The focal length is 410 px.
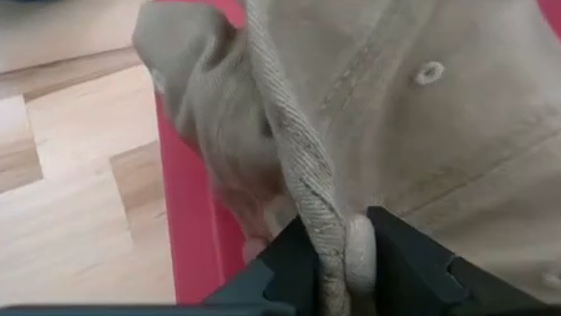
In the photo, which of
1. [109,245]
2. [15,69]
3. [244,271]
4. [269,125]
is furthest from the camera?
[15,69]

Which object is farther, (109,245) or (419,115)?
(109,245)

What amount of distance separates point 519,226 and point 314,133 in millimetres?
60

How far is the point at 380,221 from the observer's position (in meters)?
0.092

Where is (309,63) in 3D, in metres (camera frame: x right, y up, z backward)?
(0.007, 0.023, -0.098)

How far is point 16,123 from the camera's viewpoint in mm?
205

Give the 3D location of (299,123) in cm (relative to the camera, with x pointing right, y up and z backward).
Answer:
(0.4, 0.8, -8.8)

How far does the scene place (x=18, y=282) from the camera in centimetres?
18.2

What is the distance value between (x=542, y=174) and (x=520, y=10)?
4.9cm

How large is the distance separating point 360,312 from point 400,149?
0.159ft

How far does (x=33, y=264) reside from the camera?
184 mm

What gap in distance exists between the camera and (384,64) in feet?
0.346

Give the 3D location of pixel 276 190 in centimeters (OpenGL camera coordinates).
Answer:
(-0.1, -0.8, -10.5)

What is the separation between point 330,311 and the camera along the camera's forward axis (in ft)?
0.260

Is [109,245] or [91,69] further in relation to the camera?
[91,69]

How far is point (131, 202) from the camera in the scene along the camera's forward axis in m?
0.194

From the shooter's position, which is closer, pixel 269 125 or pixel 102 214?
pixel 269 125

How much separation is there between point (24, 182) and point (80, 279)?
2.10 inches

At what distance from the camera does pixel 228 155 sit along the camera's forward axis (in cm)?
10.6

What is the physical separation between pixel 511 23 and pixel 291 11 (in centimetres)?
6.5

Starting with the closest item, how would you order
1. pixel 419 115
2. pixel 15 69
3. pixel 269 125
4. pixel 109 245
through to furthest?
pixel 269 125 < pixel 419 115 < pixel 109 245 < pixel 15 69

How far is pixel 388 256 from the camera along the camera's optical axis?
0.083 metres
